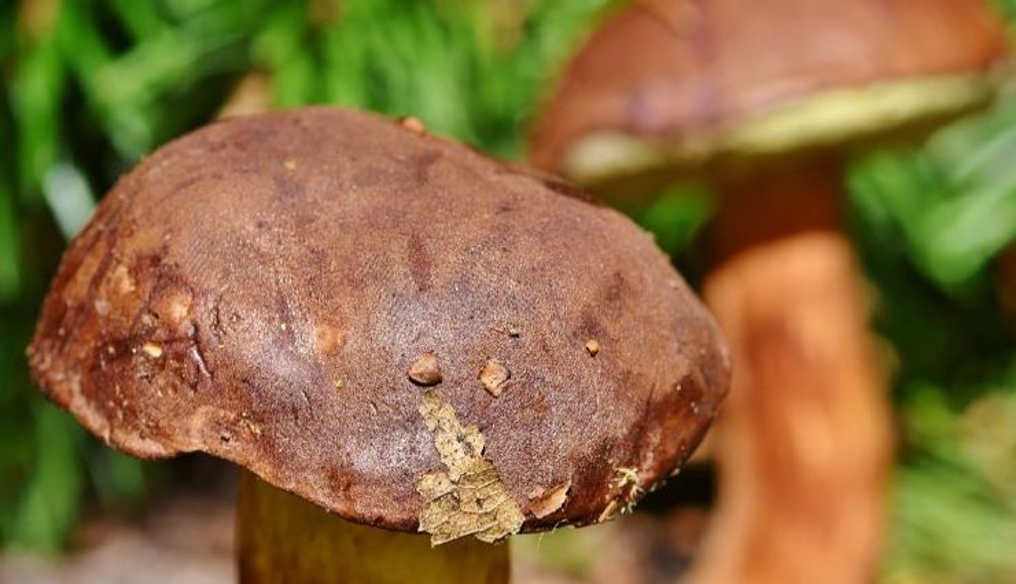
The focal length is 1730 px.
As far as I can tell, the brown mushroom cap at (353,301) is 177mm from the camera.
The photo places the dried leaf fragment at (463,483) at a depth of 175mm.
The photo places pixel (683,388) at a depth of 192mm.
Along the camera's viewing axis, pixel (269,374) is 174mm out.
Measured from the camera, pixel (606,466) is 181mm away.
